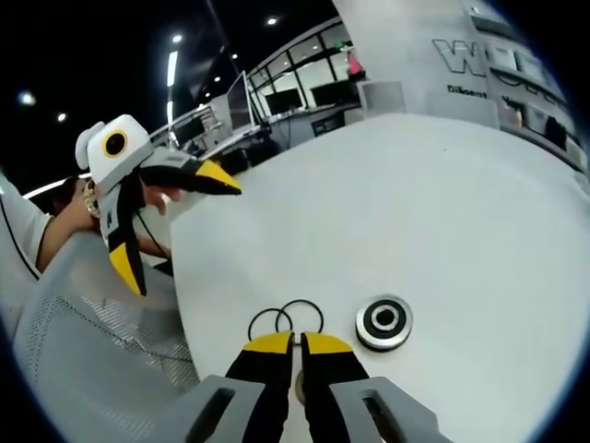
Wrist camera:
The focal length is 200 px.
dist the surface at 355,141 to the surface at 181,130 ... 354.6 cm.
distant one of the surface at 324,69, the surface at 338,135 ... The surface at 324,69.
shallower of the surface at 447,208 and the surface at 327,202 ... The surface at 447,208.
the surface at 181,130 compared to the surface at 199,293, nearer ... The surface at 199,293.
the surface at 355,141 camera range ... 52.1 cm.
